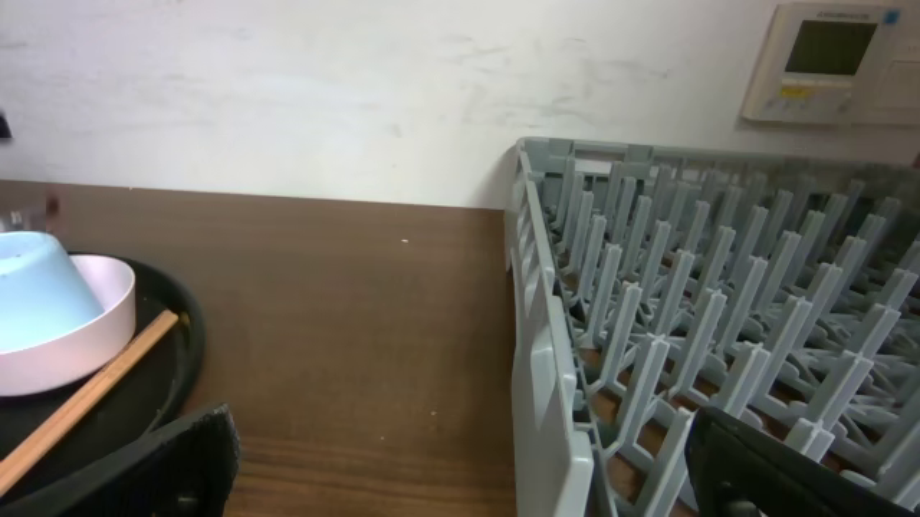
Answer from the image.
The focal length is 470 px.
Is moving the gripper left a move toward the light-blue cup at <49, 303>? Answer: Yes
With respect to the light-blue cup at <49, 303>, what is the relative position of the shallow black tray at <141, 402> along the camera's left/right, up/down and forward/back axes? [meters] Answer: 0.057 metres to the right, then 0.066 metres down, then 0.005 metres forward
